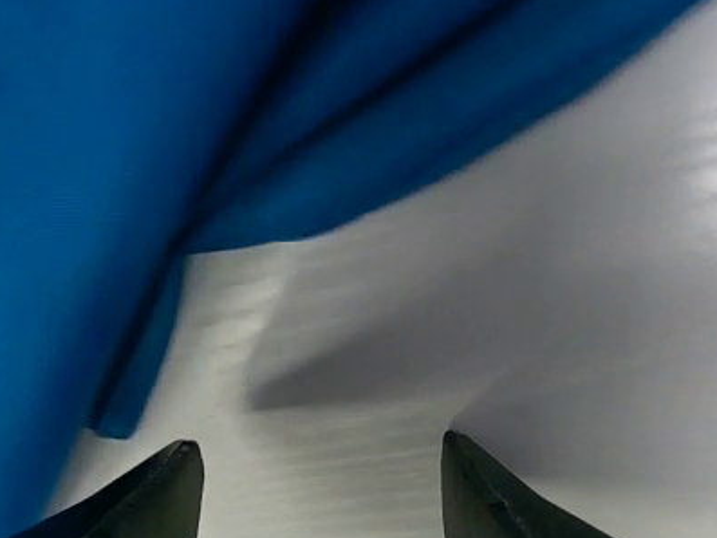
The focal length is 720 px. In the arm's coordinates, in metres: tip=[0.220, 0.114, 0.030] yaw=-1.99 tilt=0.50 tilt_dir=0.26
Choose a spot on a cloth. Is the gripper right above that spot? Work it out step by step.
Cloth: pixel (13, 121)
Going straight down, the gripper lands at: (334, 431)
Offset right in the picture ≈ -0.064 m
Offset up in the picture ≈ 0.065 m
Picture right, in the arm's axes = (cos(yaw), sin(yaw)) = (cos(-1.99), sin(-1.99)) = (-0.407, -0.913)
Picture up, in the arm's axes = (-sin(yaw), cos(yaw)) = (0.913, -0.407)
Move = offset right × picture right + offset up × picture up = -0.064 × (-0.407, -0.913) + 0.065 × (0.913, -0.407) = (0.085, 0.032) m
Target = tip + move = (0.220, 0.114) + (0.085, 0.032) = (0.305, 0.146) m
Distance to move = √(0.085² + 0.032²) = 0.091 m
Lined up (within 0.02 m)? 0.091 ≥ 0.02, so no
